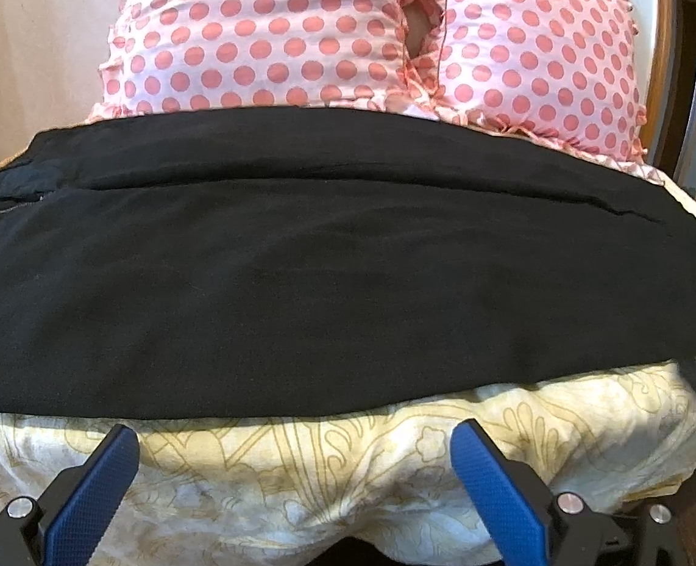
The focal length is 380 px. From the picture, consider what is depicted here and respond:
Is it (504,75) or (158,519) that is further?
(504,75)

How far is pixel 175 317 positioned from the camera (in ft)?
0.475

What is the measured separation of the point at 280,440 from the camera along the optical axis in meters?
0.113

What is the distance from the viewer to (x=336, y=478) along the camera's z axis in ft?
0.369

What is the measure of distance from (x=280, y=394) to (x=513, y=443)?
0.087 meters

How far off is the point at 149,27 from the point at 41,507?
0.564 m

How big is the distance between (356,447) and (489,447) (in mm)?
44

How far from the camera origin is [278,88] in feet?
1.465

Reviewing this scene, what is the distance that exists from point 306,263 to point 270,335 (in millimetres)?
49

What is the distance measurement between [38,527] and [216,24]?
0.544 metres

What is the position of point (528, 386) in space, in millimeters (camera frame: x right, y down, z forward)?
(76, 40, 138)

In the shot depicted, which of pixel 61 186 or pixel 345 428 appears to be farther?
pixel 61 186

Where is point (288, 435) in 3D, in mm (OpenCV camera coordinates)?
(-19, 49, 114)

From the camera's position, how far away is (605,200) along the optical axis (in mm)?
301

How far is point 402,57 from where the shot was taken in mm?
475

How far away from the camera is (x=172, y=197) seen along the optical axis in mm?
223

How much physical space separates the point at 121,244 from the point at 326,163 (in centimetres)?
15.4

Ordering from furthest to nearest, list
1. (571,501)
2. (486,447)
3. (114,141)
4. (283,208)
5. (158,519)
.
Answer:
1. (114,141)
2. (283,208)
3. (158,519)
4. (486,447)
5. (571,501)

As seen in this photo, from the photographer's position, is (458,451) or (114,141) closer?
(458,451)

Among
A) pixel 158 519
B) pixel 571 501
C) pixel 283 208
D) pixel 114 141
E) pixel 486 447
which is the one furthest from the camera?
pixel 114 141

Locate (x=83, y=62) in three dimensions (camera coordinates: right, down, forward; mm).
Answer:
(-451, -421, 469)

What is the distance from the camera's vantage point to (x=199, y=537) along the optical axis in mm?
119

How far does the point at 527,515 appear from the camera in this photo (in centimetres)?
6.5
